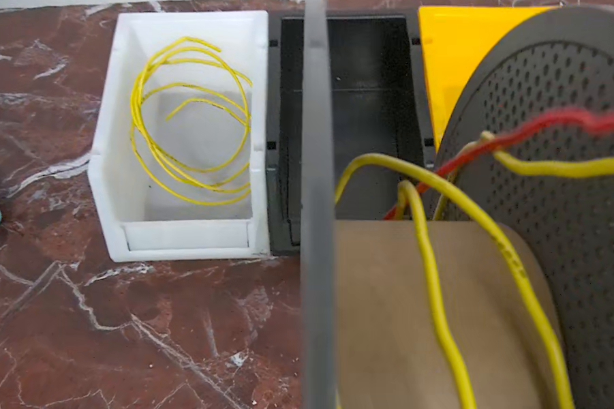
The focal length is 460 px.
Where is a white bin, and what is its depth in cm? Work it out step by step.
Pixel: (156, 228)
Edges: (177, 13), (179, 258)
Size in pixels = √((179 - 177)² + (258 - 13)²) = 245 px
Actual size ≈ 18.4 cm
Depth = focal length · actual size / size in pixels = 460 · 18.4 / 245 = 34.5 cm
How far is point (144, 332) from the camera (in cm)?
35.7
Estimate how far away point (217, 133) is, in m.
0.417
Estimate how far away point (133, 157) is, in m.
0.366
